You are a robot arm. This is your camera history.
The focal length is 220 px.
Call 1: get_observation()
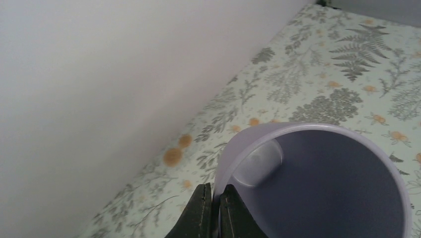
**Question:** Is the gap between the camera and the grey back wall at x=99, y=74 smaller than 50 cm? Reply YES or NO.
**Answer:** YES.

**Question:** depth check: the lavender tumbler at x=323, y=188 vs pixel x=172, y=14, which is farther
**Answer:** Pixel x=172, y=14.

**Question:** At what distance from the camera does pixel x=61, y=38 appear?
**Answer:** 23.1 cm.

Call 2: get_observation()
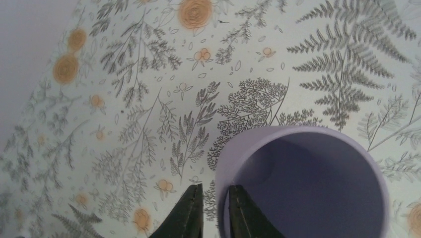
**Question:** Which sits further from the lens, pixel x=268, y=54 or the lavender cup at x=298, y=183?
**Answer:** Pixel x=268, y=54.

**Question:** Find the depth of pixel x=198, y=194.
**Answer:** 8.2 cm.

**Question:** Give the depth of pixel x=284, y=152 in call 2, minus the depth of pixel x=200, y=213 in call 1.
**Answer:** 9.4 cm.

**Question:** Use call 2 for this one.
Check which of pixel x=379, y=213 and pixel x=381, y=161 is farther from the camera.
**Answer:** Pixel x=381, y=161.

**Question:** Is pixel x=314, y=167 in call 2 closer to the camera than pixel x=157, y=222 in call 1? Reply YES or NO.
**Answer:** YES.

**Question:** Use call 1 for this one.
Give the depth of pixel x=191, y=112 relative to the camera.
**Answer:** 45.0 cm.

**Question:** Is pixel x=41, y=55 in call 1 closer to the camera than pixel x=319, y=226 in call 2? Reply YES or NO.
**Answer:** NO.

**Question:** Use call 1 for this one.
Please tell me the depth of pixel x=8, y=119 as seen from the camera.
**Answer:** 23.7 cm.

